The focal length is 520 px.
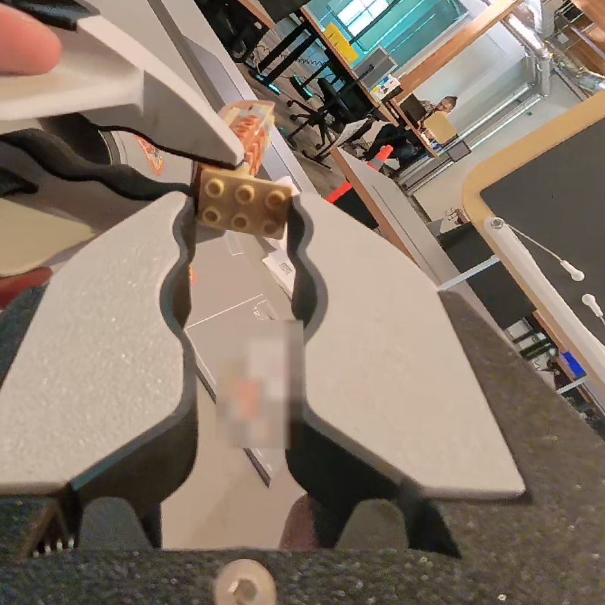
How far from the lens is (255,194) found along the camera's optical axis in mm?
131

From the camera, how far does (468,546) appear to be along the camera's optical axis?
0.064 meters

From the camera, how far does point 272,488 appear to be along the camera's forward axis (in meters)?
0.290

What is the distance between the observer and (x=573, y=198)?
567mm

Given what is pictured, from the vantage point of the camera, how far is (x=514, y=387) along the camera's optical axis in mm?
83

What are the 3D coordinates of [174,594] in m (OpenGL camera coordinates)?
(-0.013, -0.027, -0.052)

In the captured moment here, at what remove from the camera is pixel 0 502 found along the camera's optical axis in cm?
6.1

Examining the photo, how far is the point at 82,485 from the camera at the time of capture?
0.208 ft

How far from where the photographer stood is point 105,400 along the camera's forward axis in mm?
72

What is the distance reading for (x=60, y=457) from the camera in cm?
6.5
